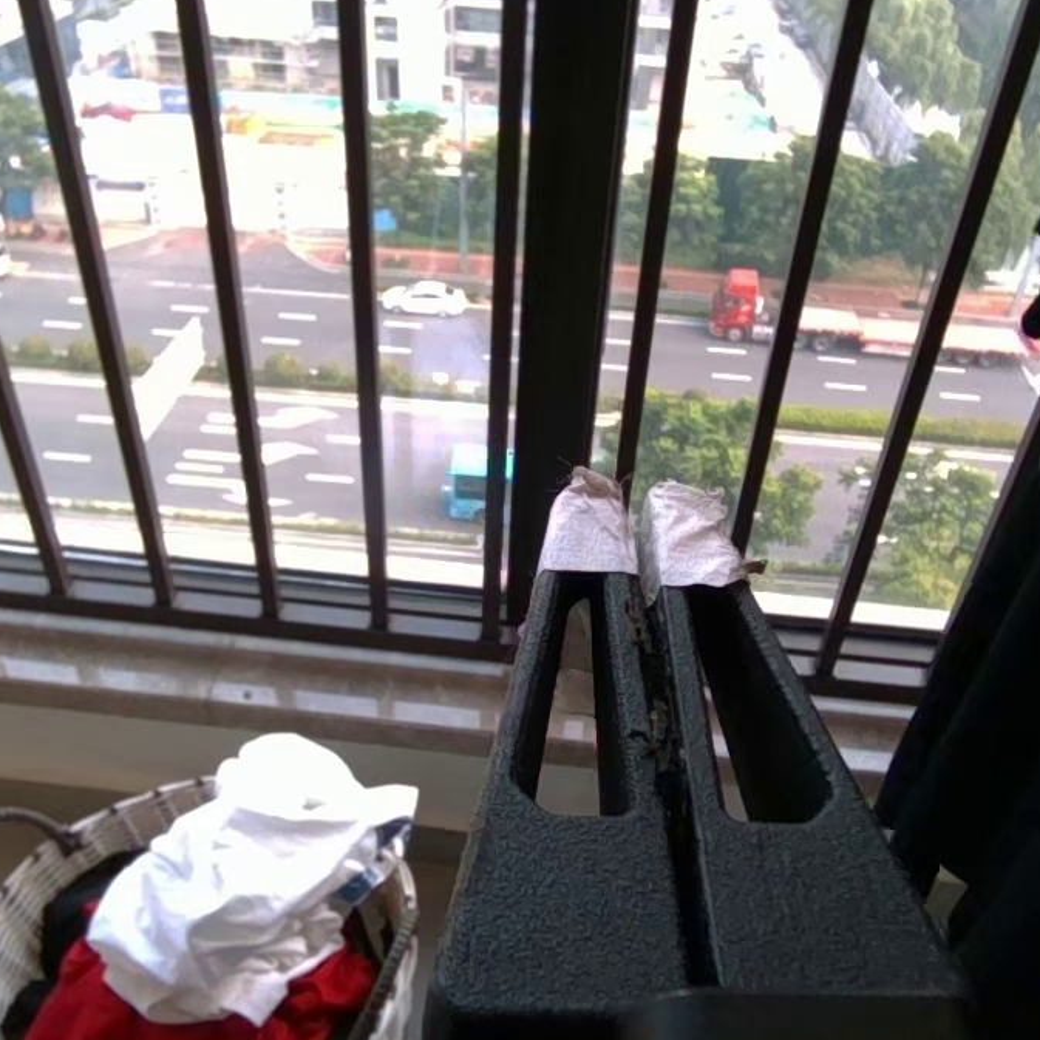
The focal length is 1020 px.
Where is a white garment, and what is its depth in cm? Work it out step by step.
Position in the image: (217, 921)
Opposite edges: (185, 815), (331, 953)
Apparent span = √((331 - 185)² + (953 - 815)²) = 201 px
Actual span ≈ 16.2 cm
Depth = focal length × actual span / apparent span = 1020 × 16.2 / 201 = 82.2 cm
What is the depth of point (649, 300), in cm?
88.0
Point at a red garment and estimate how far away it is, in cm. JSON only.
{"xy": [93, 1037], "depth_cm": 79.8}
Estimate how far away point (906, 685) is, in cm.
110.6
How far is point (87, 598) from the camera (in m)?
1.191
